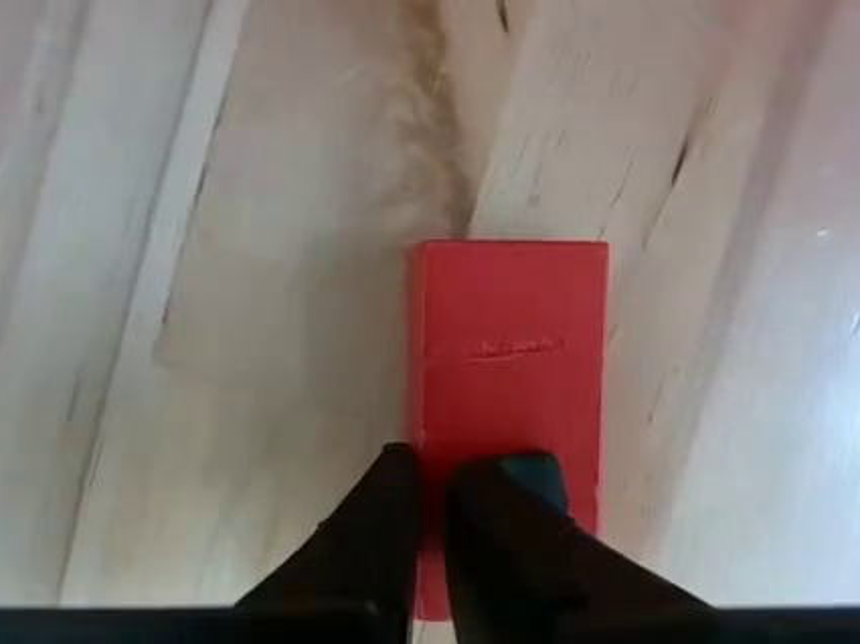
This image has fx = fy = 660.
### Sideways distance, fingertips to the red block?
0.008 metres to the right

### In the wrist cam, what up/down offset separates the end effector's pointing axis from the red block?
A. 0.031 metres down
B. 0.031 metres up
B. 0.031 metres up

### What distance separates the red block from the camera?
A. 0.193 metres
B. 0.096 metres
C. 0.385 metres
B. 0.096 metres

